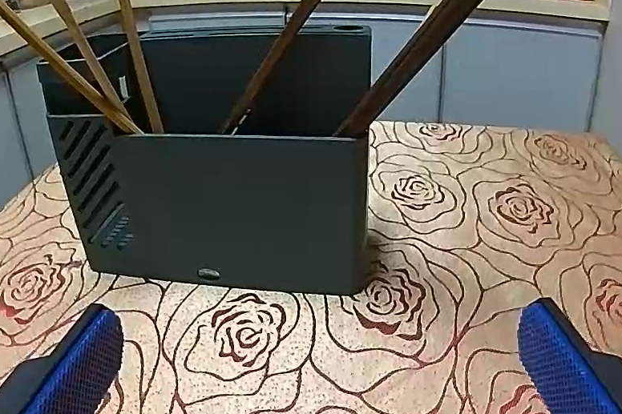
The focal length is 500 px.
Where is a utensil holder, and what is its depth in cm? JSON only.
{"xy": [268, 204], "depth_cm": 29.4}
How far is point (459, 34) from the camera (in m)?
1.046
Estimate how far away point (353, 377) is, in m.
0.260
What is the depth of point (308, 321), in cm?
30.0
